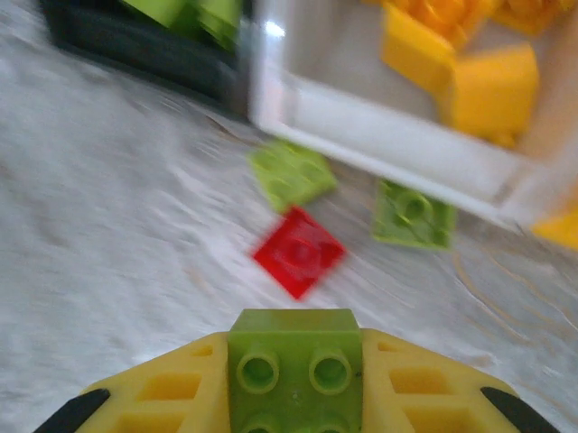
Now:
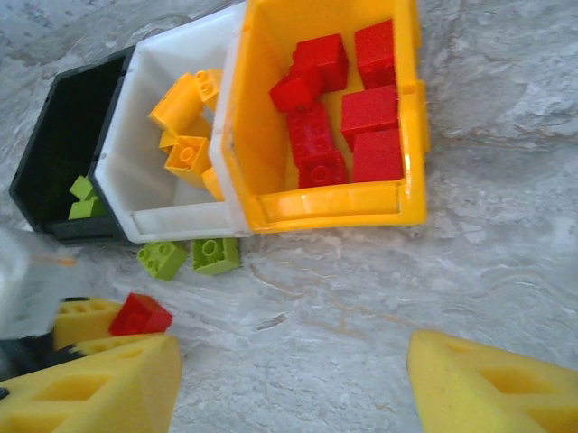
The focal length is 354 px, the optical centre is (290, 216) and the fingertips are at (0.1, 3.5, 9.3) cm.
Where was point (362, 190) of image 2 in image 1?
out of view
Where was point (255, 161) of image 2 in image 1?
out of view
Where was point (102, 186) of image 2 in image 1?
[270, 7]
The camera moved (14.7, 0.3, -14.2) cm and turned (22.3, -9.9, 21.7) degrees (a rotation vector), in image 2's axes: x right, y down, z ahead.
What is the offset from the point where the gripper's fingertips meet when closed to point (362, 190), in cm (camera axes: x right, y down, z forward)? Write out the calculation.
Same point in image 1: out of view, so can't triangulate
Depth ≈ 21.5 cm
Right of the camera = (x − centre x) × depth ÷ focal length = (362 − 290) × 21.5 ÷ 354 = 4.4 cm
Down from the camera = (y − centre y) × depth ÷ focal length = (190 − 216) × 21.5 ÷ 354 = -1.6 cm
Offset = (right, down, depth) − fingertips = (4.4, -1.6, 21.5) − (0.1, 3.5, 9.3) = (4.3, -5.1, 12.2) cm
Between the fingers? no
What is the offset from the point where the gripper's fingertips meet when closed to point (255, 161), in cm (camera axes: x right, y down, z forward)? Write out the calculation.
Same point in image 1: out of view, so can't triangulate
Depth ≈ 24.8 cm
Right of the camera = (x − centre x) × depth ÷ focal length = (255 − 290) × 24.8 ÷ 354 = -2.5 cm
Down from the camera = (y − centre y) × depth ÷ focal length = (161 − 216) × 24.8 ÷ 354 = -3.9 cm
Offset = (right, down, depth) − fingertips = (-2.5, -3.9, 24.8) − (0.1, 3.5, 9.3) = (-2.6, -7.4, 15.5) cm
Between the fingers? no
